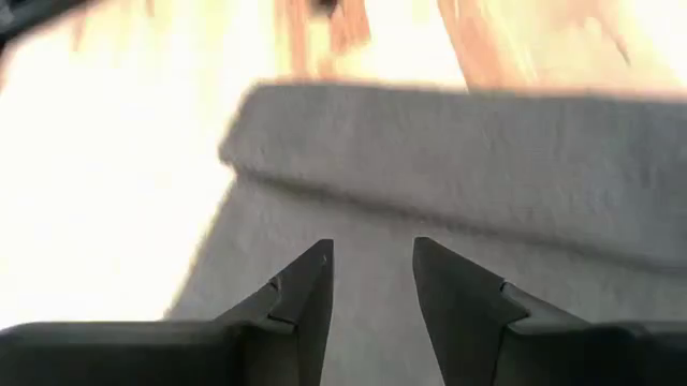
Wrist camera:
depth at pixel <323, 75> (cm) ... 23.4
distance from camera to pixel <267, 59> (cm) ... 26.0
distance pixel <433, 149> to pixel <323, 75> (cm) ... 9.6
